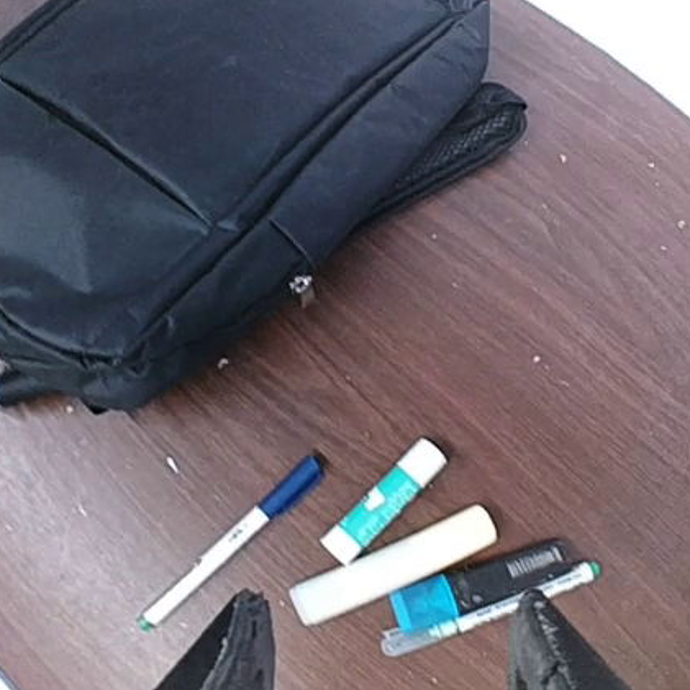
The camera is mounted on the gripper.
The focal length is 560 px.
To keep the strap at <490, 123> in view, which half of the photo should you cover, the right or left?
Left.
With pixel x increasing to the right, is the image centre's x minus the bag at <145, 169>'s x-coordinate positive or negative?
Positive.
